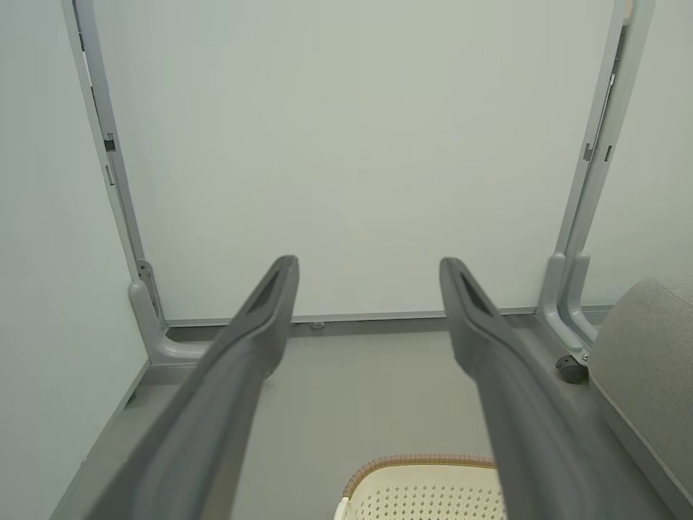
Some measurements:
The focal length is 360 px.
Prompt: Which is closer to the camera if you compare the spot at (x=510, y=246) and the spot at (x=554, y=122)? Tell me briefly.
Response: The spot at (x=554, y=122), by the look of it.

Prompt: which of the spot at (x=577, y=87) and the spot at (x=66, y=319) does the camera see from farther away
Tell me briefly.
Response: That's the spot at (x=577, y=87).

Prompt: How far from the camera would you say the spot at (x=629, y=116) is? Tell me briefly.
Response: The camera is 0.698 meters from the spot at (x=629, y=116).

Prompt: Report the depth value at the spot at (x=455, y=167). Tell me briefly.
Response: It's roughly 0.722 meters from the lens.

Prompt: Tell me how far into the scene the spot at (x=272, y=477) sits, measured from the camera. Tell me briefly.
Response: Close to 0.593 meters.

